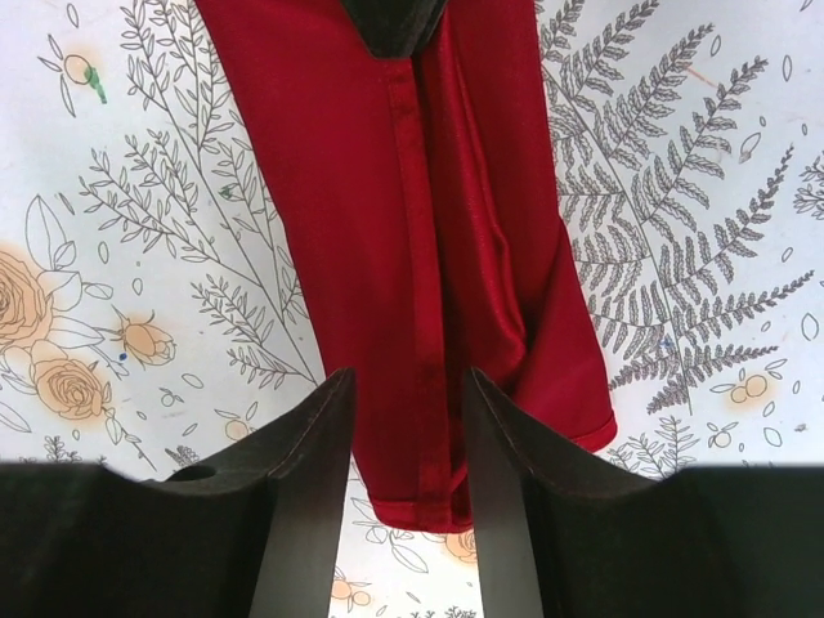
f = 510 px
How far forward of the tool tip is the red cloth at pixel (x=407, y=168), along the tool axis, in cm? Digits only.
5.0
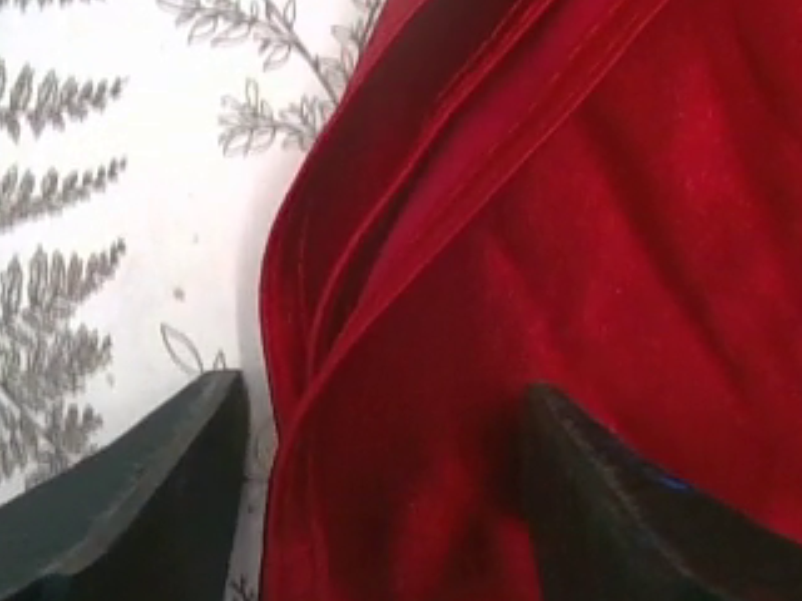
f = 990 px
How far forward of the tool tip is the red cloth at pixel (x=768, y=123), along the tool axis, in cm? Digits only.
4.2
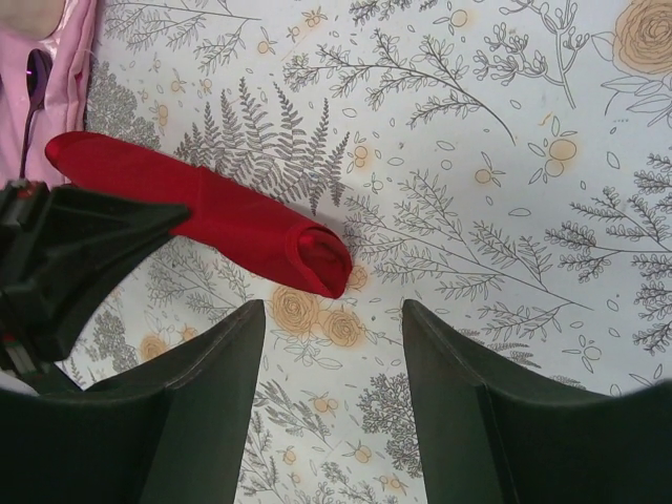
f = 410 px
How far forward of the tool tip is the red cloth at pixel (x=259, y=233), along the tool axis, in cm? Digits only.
10.3
